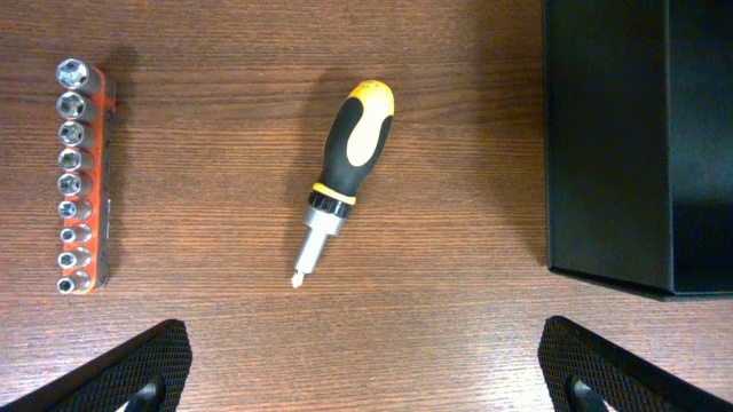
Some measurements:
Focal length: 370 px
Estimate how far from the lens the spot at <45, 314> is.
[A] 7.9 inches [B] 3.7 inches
A
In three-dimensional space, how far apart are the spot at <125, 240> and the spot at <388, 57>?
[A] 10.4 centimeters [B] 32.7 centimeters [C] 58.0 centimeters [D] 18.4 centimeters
D
